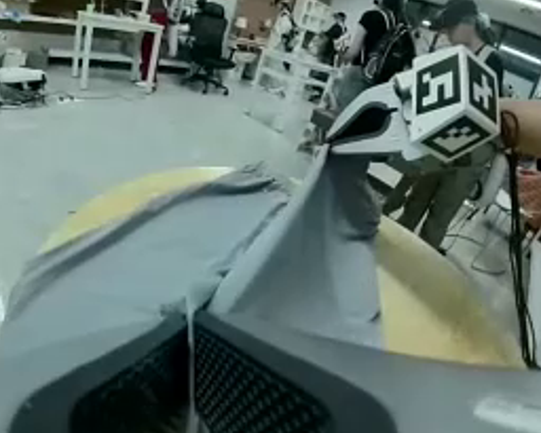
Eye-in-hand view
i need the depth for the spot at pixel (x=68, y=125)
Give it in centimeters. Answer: 194.3 centimeters
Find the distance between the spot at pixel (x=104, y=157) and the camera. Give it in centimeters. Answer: 179.0 centimeters
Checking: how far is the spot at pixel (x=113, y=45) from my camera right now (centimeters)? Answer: 379.4 centimeters
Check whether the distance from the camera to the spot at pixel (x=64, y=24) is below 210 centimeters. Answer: no
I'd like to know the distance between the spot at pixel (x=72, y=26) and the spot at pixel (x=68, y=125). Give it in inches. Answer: 94.0 inches
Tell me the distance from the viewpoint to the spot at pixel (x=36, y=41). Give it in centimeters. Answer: 288.1 centimeters
